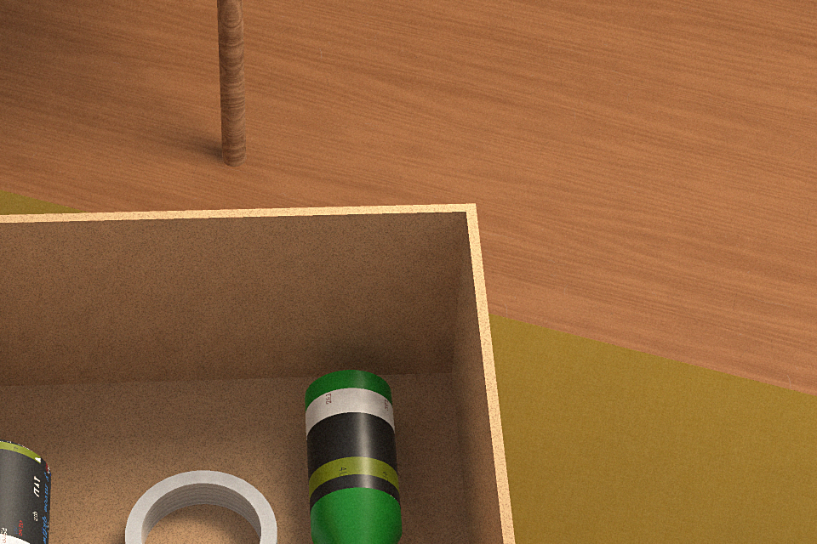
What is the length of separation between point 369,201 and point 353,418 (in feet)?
3.882

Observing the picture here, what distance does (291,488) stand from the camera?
1.484m

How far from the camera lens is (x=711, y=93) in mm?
2756

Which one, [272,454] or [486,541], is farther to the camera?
[272,454]

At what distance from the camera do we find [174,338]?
1.501m

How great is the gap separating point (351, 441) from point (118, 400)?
182mm

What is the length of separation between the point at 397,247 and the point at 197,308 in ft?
0.461

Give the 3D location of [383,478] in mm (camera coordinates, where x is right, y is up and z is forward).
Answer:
(-16, -131, 1429)

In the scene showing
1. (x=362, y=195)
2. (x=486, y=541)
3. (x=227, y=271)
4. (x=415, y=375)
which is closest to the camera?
(x=486, y=541)

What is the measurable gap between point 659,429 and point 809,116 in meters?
1.281

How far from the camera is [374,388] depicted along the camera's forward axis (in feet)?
4.833

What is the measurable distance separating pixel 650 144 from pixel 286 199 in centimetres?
44.3

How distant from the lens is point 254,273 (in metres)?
1.455

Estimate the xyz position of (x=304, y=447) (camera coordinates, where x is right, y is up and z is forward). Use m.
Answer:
(-0.069, -0.117, 1.506)

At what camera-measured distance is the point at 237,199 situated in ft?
8.578

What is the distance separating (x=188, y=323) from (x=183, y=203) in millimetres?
1128

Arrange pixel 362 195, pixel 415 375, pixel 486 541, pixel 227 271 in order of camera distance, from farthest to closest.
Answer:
pixel 362 195, pixel 415 375, pixel 227 271, pixel 486 541

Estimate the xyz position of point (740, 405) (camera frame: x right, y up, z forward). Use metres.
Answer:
(0.228, -0.091, 1.549)

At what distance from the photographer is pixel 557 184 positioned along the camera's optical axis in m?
2.650

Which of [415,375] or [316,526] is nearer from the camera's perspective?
[316,526]

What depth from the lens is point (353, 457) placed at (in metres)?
1.431

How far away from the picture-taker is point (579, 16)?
9.301 ft
